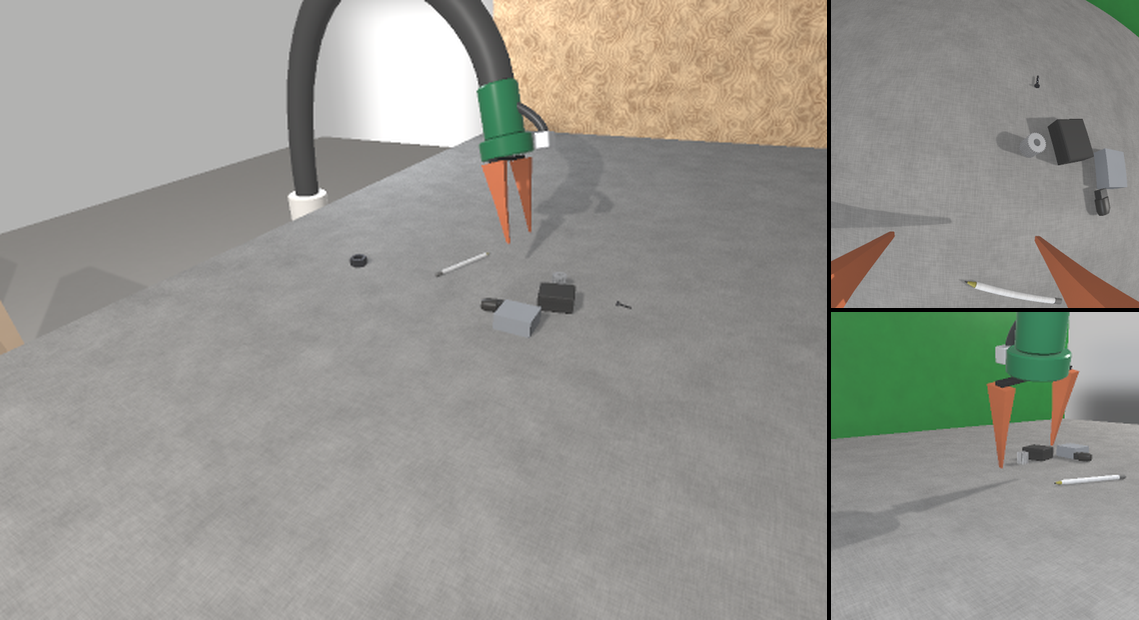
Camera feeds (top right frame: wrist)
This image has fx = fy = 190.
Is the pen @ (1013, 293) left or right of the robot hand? right
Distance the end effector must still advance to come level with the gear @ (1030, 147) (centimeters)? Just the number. 5.1
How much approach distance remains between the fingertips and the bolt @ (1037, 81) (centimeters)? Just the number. 9.9
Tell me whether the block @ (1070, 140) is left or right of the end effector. right
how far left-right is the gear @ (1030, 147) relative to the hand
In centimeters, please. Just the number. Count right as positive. +6.2
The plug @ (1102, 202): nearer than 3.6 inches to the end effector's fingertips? no
